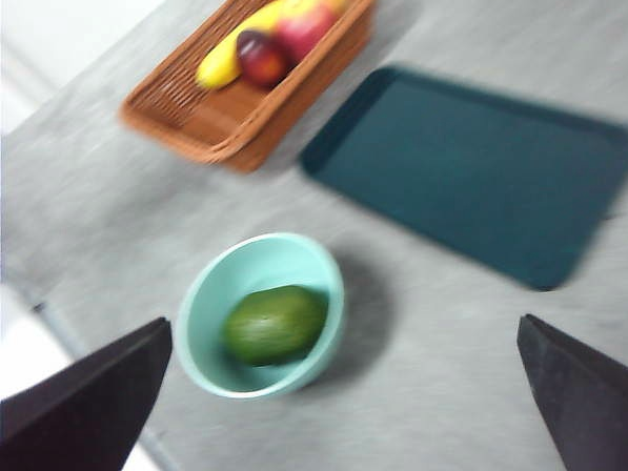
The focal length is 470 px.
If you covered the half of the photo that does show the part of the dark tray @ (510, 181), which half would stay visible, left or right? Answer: Left
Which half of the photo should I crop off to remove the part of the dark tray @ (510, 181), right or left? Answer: Right
